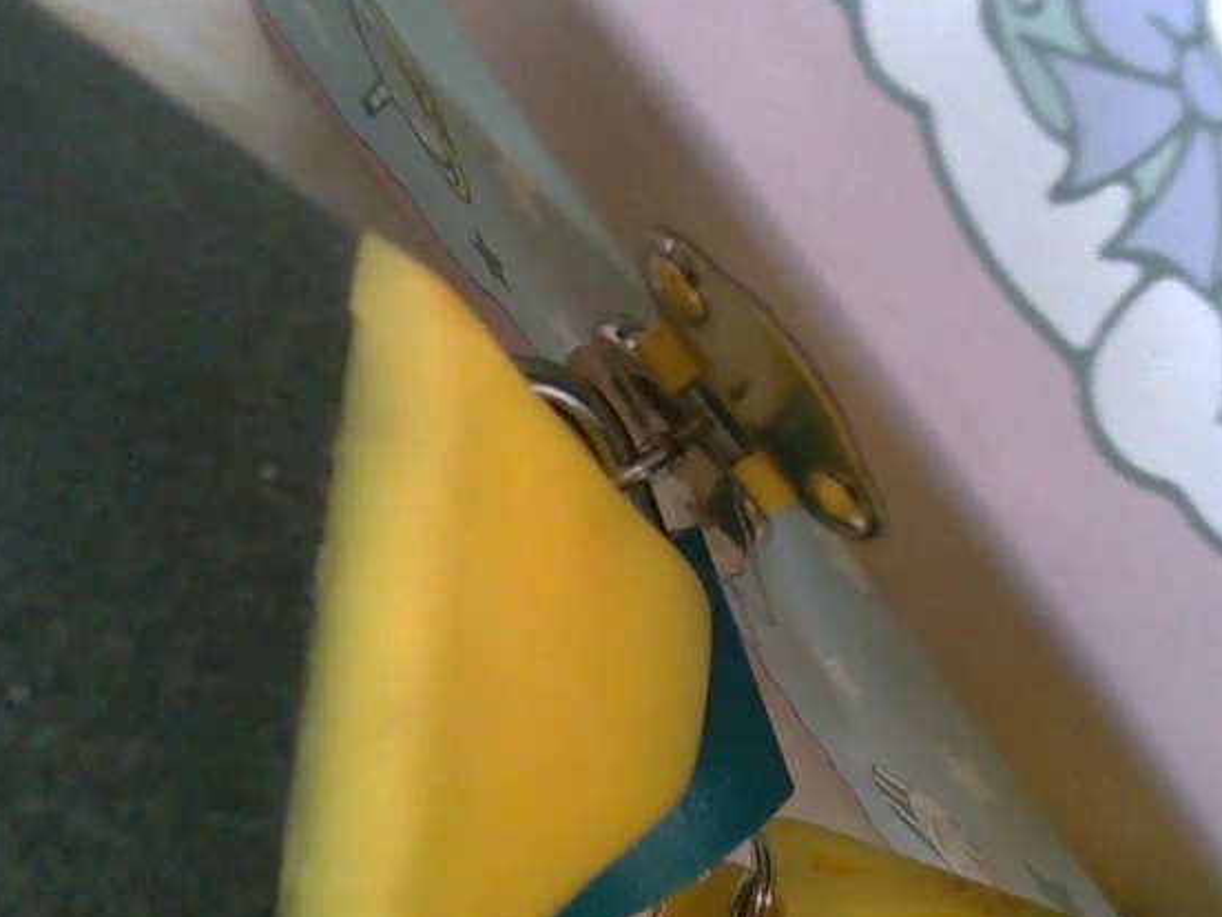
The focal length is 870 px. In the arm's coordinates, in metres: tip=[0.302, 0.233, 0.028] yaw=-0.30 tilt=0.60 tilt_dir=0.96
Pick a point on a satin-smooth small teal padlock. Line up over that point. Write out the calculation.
Satin-smooth small teal padlock: at (716, 756)
Spot straight below the gripper: (666, 861)
Error right in the picture ≈ -0.003 m
Error up in the picture ≈ 0.015 m
Picture right, in the arm's axes = (cos(yaw), sin(yaw)) = (cos(-0.30), sin(-0.30)) = (0.955, -0.296)
Picture up, in the arm's axes = (-sin(yaw), cos(yaw)) = (0.296, 0.955)
Move = error right × picture right + error up × picture up = -0.003 × (0.955, -0.296) + 0.015 × (0.296, 0.955) = (0.002, 0.015) m
New position = tip + move = (0.302, 0.233) + (0.002, 0.015) = (0.304, 0.248) m
Length of the move = √(0.002² + 0.015²) = 0.015 m
Lined up already (within 0.02 m)? 0.015 < 0.02, so yes
